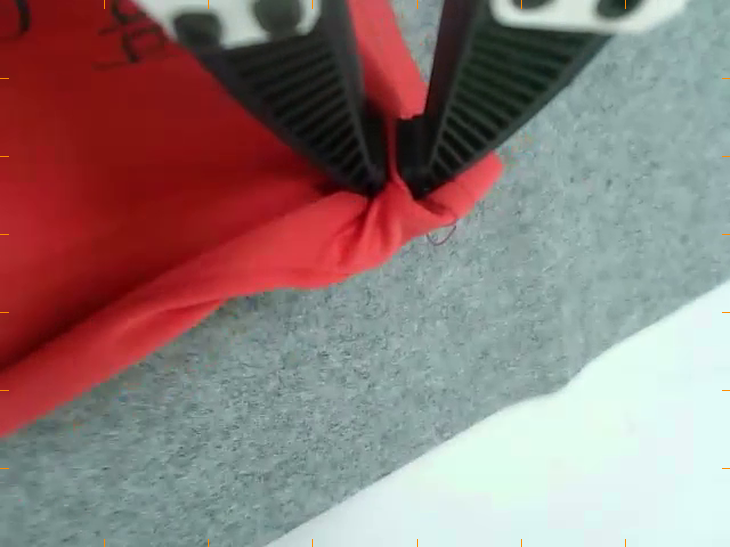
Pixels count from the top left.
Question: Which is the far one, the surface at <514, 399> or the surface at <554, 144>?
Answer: the surface at <514, 399>

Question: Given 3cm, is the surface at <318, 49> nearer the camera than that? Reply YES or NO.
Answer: NO

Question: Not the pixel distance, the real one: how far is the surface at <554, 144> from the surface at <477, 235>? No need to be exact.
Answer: about 7cm

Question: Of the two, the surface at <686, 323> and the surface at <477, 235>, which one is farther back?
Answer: the surface at <686, 323>

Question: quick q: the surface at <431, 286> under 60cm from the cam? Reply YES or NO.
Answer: YES

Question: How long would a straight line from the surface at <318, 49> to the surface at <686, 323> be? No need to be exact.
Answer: about 39cm

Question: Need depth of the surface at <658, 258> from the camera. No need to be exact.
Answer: about 36cm

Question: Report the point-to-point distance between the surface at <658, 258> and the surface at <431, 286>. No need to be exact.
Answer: about 18cm

